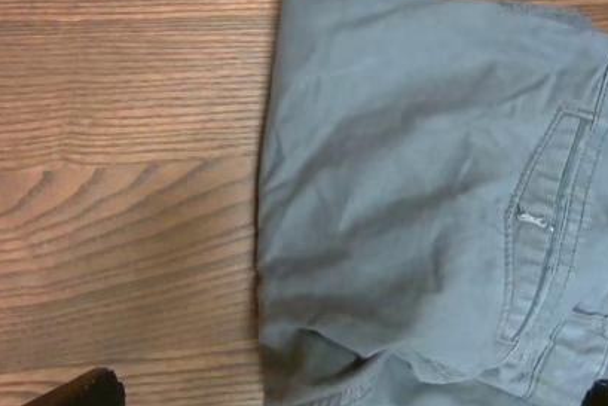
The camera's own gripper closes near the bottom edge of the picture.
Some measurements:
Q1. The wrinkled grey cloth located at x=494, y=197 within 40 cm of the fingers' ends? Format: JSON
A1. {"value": true}

